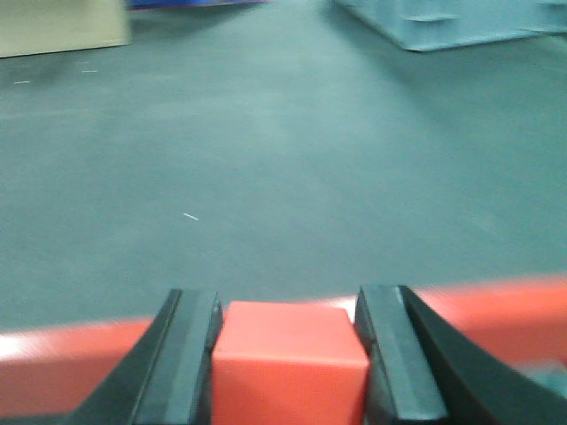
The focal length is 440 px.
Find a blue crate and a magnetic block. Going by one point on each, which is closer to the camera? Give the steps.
Blue crate: at (422, 26), depth ≈ 92.6 cm
Magnetic block: at (290, 362), depth ≈ 8.6 cm
Compare the depths: 8.6 < 92.6
Closer to the camera: magnetic block
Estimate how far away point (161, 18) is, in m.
1.30
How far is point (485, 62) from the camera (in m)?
0.93
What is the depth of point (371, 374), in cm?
8.4
